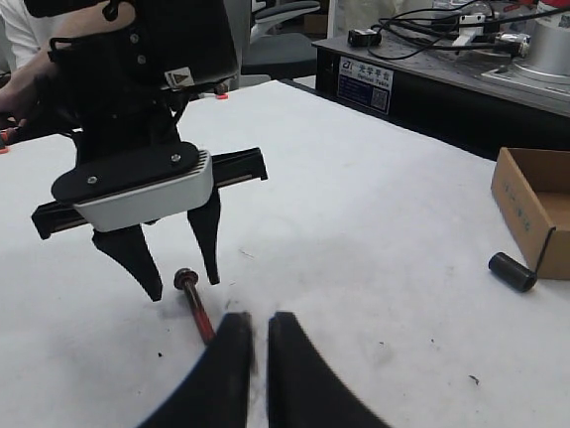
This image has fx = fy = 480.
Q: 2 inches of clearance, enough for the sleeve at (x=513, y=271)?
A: yes
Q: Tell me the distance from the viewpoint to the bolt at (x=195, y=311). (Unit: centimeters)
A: The camera is 37.4 centimeters from the bolt at (x=195, y=311).
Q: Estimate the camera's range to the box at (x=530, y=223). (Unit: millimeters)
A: Maybe 413 millimeters.
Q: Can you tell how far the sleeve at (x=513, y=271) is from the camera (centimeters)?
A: Maybe 39.0 centimeters.
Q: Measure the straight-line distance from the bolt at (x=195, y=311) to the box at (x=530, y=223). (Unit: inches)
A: Somewhere around 11.4 inches.
